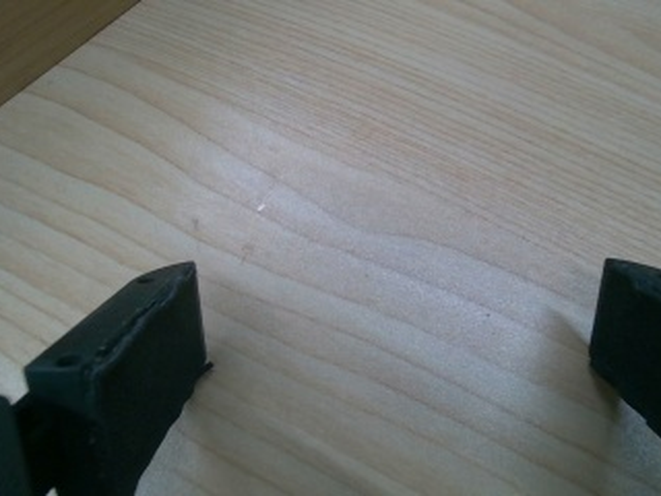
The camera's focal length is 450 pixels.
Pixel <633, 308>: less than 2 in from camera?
Nope.

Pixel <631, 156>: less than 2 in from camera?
Nope.

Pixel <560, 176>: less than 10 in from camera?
Yep.

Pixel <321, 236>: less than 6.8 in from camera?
Yep.

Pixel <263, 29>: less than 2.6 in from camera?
Nope.

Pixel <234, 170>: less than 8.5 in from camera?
Yep.

